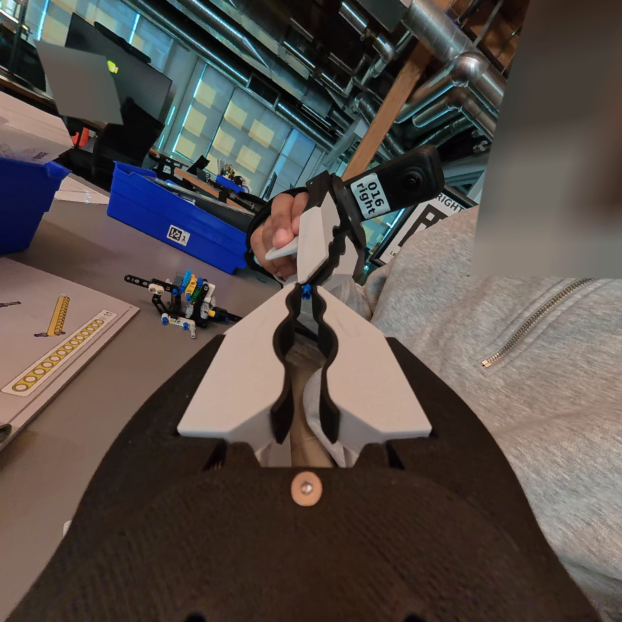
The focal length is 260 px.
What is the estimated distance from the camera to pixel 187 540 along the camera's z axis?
0.044 meters

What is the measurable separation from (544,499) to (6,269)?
0.472m

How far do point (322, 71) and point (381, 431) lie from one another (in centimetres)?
506.0

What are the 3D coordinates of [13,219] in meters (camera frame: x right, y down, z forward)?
(-0.287, -0.088, 0.251)

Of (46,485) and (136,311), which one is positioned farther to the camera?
(136,311)

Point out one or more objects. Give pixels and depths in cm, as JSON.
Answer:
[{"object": "blue bin", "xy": [175, 215], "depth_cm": 53.3}, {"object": "instruction sheet", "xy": [57, 339], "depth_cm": 21.0}, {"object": "half-built lego model", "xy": [183, 303], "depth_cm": 34.7}, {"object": "small blue lego pin", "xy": [305, 292], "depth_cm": 12.4}, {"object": "grey zipped sweatshirt", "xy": [504, 370], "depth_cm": 23.2}]

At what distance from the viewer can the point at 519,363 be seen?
22.7cm

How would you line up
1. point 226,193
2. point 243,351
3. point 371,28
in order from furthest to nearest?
1. point 371,28
2. point 226,193
3. point 243,351

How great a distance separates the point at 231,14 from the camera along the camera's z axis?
3.723m

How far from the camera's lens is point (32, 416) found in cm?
15.7

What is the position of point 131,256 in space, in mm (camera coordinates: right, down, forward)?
(-287, -87, 416)

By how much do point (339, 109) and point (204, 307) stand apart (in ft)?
18.466

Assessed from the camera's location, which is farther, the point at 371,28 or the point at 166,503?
the point at 371,28

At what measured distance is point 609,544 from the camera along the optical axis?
14.5cm

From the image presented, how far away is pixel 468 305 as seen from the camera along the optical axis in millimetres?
289

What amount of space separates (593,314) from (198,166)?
14.644 feet

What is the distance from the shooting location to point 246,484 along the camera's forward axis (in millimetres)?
51

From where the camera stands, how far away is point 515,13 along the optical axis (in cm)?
234.5
